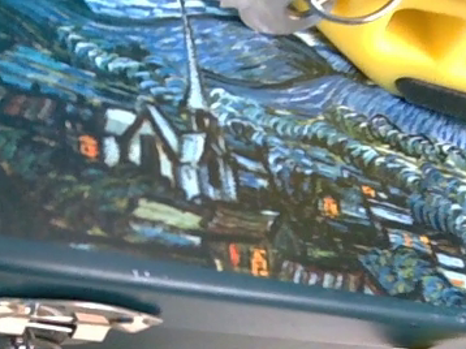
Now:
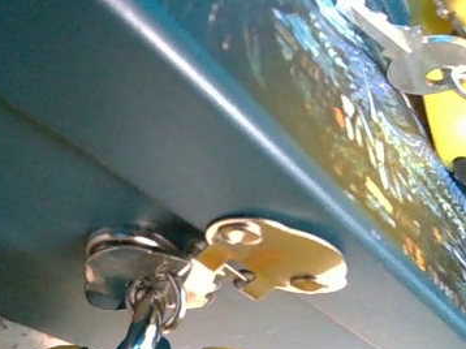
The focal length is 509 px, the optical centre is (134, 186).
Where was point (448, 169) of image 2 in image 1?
[396, 95]
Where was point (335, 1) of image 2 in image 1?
out of view
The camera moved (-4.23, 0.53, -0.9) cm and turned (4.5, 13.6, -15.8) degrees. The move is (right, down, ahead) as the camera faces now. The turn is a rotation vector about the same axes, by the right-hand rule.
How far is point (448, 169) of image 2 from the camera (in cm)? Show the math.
Match in image 1: (396, 95)
Lens distortion: small
With the camera's turn undone = (396, 95) rotated by (-4.5, -13.6, 15.8) degrees = (266, 194)
Parallax in x = 266 - 448 = -182 px
Pixels from centre = 266 - 134 = 132 px
Depth = (focal length * move right - pixels from centre * move ahead) / parallax = (509 * (-4.23) - 132 * (-0.9)) / (-182) = (-2153.07 - (-118.8)) / (-182) = -2034.27 / (-182) = 11.2 cm
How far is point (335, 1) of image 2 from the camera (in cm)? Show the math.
Match in image 1: out of view, so can't triangulate
Depth: about 8.0 cm
